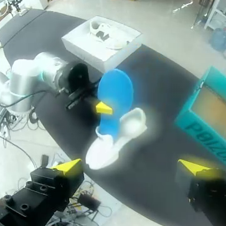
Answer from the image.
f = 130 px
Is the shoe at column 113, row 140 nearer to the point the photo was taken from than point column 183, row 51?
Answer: yep
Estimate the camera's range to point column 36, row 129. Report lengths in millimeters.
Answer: about 1428 millimeters
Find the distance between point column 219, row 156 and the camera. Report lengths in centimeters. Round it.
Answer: about 42 centimeters
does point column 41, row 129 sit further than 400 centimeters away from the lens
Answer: nope
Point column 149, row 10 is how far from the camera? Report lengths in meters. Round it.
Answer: about 2.14 meters
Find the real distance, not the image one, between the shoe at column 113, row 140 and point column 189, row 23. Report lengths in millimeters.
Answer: about 2901 millimeters
